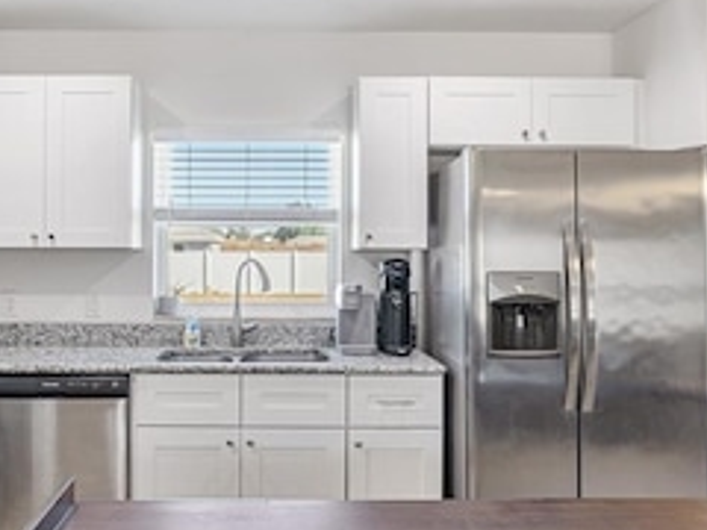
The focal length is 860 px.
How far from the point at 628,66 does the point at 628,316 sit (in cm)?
145

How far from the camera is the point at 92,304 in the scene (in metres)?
4.13

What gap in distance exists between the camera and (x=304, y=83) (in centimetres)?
426

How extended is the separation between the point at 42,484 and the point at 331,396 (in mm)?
1236

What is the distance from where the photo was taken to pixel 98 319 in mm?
4129

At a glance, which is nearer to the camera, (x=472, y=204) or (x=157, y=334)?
(x=472, y=204)

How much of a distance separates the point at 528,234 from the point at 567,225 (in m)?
0.15

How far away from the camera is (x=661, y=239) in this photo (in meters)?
3.45

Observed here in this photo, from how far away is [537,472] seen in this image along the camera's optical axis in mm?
3420

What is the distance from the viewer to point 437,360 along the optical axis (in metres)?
3.84

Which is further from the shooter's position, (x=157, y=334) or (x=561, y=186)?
(x=157, y=334)

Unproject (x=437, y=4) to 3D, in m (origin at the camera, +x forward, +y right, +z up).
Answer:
(3.82, 0.36, 1.15)

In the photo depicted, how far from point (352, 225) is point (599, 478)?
5.15ft

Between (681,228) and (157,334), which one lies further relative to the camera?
(157,334)

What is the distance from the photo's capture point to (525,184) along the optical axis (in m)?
3.42

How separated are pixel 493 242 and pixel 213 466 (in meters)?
1.45

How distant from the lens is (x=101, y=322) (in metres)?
4.12

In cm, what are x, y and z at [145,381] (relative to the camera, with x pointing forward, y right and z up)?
(347, -86, -48)

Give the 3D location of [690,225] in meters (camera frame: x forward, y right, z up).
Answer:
(3.45, 1.28, 0.16)

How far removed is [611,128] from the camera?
4.07m

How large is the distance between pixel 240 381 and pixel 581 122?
6.46 feet
